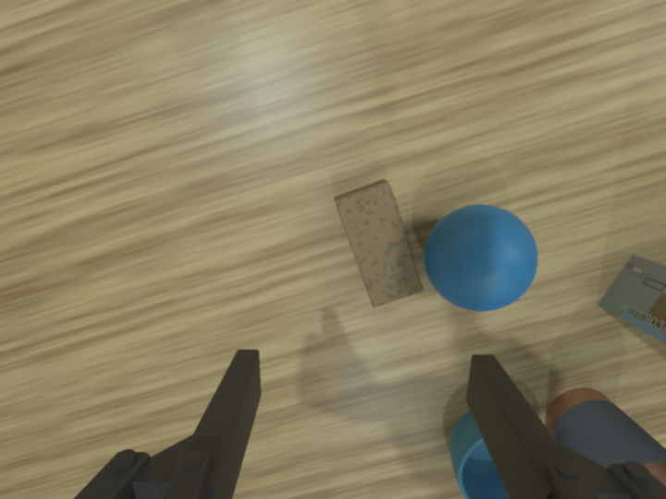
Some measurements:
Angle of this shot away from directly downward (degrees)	13 deg
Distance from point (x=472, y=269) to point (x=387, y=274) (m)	0.055 m
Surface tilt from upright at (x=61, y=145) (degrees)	90 deg
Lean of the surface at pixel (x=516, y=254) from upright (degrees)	66 deg
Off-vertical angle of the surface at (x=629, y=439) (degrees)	0 deg
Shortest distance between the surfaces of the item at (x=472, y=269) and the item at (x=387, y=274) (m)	0.005 m
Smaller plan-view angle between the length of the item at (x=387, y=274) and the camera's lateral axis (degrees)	70 deg
